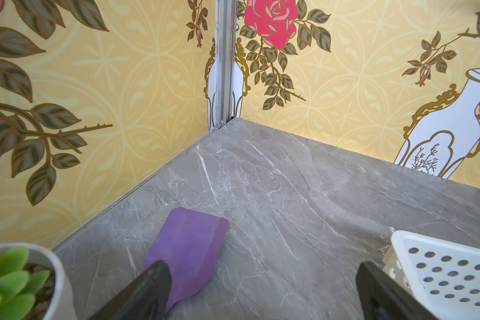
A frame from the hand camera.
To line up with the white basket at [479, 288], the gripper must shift right.
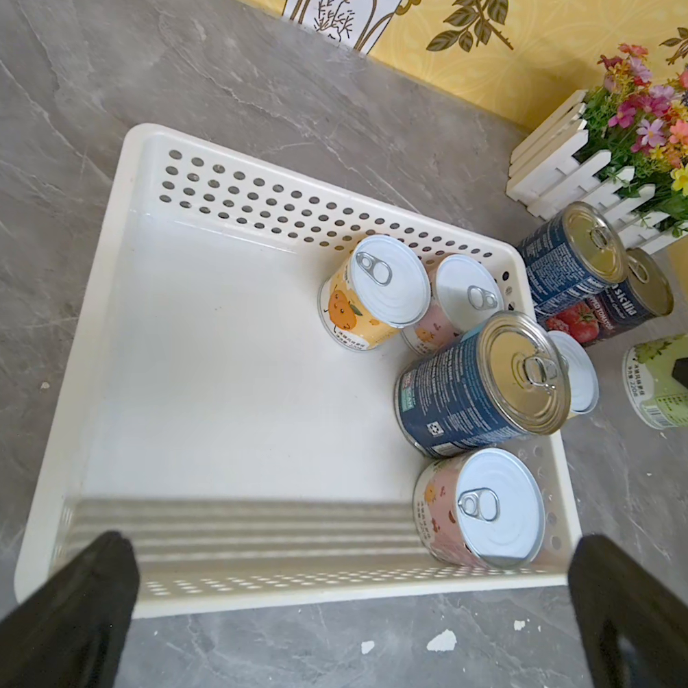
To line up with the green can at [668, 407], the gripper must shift right.
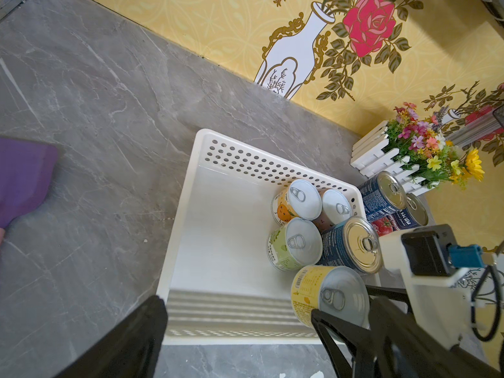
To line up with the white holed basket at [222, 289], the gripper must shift left.
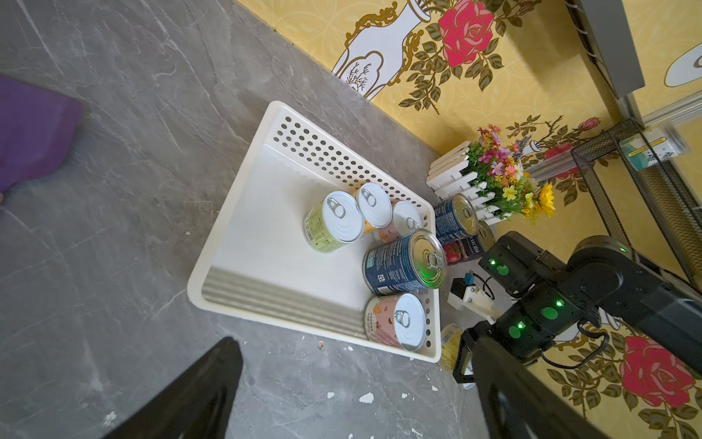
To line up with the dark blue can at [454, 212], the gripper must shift right.
